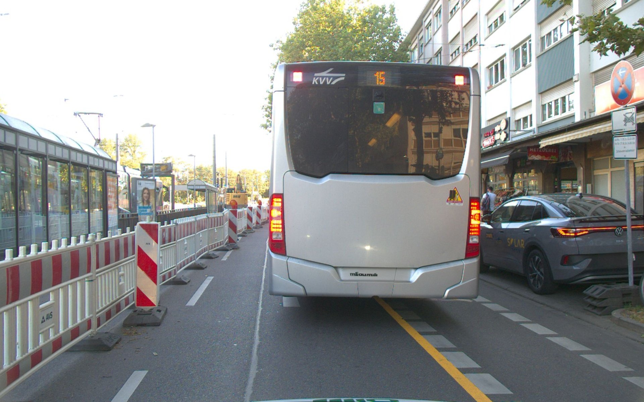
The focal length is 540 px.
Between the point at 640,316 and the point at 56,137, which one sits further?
the point at 56,137

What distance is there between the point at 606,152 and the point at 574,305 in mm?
12213

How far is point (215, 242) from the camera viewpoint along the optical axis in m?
15.1

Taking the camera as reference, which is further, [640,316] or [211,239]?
[211,239]

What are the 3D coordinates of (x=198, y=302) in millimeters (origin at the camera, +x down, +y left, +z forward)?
(1471, 1896, 7969)

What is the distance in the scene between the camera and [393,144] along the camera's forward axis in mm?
6234

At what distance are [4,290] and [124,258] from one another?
9.98 ft

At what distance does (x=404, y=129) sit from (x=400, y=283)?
66.5 inches

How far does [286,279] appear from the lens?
20.2 feet

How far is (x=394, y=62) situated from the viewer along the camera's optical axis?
6.33 metres

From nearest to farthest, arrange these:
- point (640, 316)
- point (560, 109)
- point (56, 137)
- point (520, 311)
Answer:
point (640, 316) → point (520, 311) → point (56, 137) → point (560, 109)

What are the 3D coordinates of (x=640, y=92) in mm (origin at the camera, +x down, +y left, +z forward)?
(-1316, -4120, 7134)

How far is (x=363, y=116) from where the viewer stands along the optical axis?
20.2 feet

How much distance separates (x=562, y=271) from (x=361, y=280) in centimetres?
399

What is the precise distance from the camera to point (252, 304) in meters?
7.77

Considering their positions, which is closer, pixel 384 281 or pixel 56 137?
pixel 384 281

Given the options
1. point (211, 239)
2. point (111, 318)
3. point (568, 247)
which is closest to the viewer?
point (111, 318)

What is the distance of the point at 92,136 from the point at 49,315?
79.9 ft

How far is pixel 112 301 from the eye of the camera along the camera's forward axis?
6.21 meters

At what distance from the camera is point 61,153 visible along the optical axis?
11846 mm

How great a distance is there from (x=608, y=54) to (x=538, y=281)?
3725 mm

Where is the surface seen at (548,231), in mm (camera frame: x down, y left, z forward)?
(518, -3591, 8793)

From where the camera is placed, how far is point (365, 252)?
620cm
